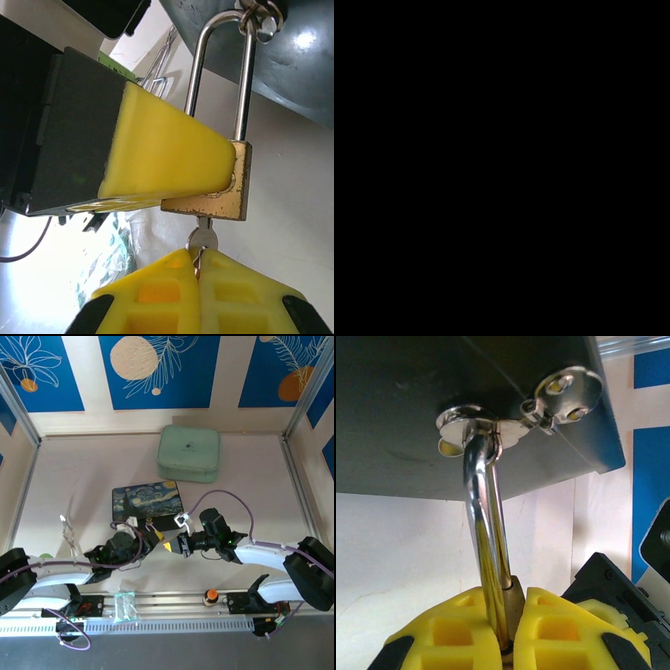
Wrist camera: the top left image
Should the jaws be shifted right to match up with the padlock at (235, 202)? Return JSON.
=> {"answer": true}
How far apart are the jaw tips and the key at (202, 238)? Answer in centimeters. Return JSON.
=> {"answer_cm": 1.0}
